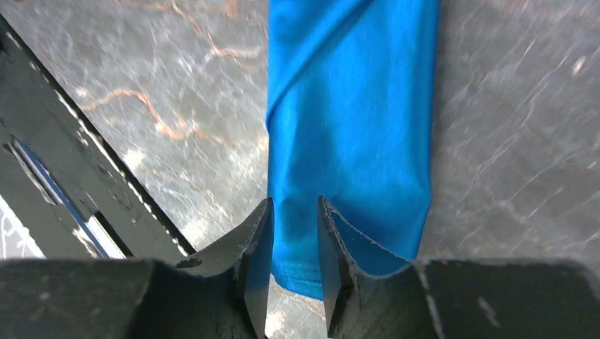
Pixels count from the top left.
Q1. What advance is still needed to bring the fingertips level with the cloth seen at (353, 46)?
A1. Looking down the gripper's axis, the fingertips are behind the cloth seen at (353, 46) by 2.6 in.

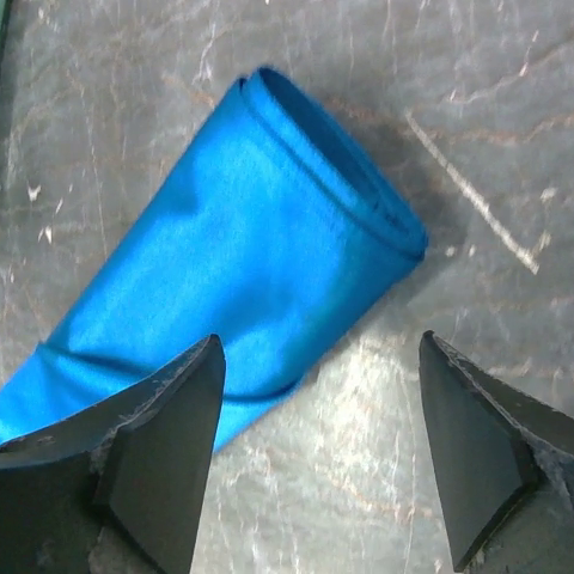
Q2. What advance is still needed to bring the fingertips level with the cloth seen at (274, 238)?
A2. Looking down the gripper's axis, the fingertips are behind the cloth seen at (274, 238) by 1.5 in.

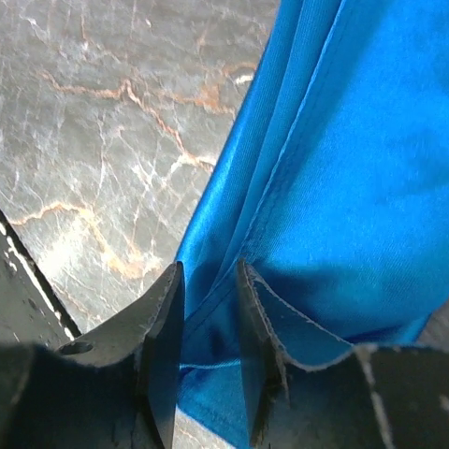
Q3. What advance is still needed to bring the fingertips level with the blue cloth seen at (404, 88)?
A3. Looking down the gripper's axis, the fingertips are behind the blue cloth seen at (404, 88) by 1.3 in.

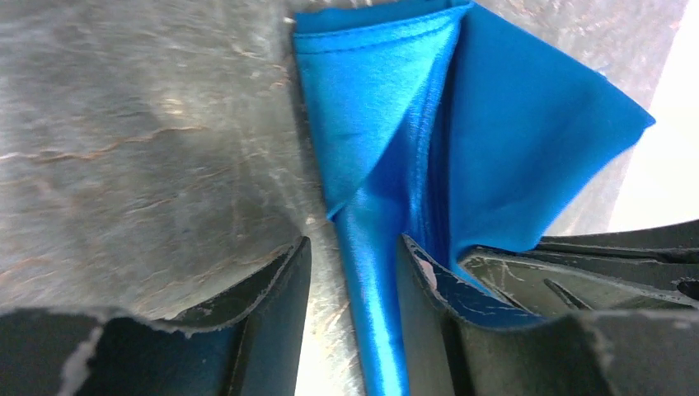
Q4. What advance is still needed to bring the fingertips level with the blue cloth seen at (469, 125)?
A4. Looking down the gripper's axis, the fingertips are behind the blue cloth seen at (469, 125) by 1.6 in.

